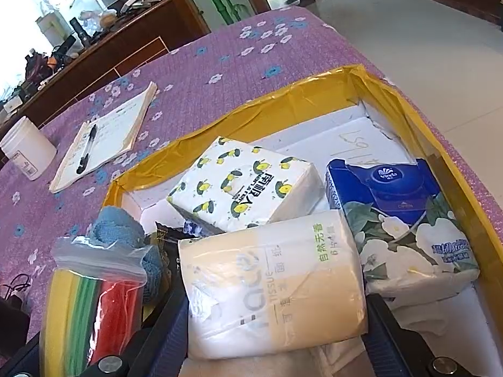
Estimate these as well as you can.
Does the cream-and-white tissue roll pack at <280, 286> fit in 0.03 meters of space side to side?
no
Report the depth value at the blue floral tissue pack at <409, 239>. Measure in metres.
0.125
What distance is the cream-and-white tissue roll pack at <280, 286> from the camera at (metres)?
0.114
